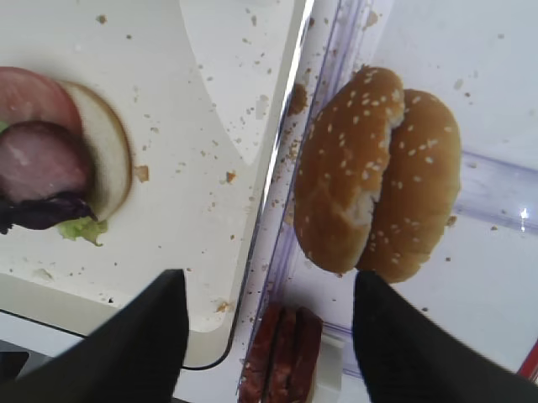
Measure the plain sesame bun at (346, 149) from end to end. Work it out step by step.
Actual size ~ 8.2 cm
Edges: (314, 263), (371, 67)
Size in pixels = sqrt((371 - 314)**2 + (263 - 67)**2) = 204 px
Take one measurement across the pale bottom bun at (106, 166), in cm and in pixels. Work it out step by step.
Actual size ~ 7.2 cm
Edges: (88, 89), (116, 209)
Size in pixels = sqrt((116 - 88)**2 + (209 - 89)**2) = 123 px
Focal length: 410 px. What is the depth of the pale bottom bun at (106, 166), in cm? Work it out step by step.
Distance = focal length * actual size / size in pixels = 410 * 7.2 / 123 = 24.0 cm
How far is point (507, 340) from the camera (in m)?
0.25
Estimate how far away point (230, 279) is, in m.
0.27
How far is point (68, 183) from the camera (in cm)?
23.0
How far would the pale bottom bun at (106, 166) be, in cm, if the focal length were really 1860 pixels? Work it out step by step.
Distance = focal length * actual size / size in pixels = 1860 * 7.2 / 123 = 108.9 cm
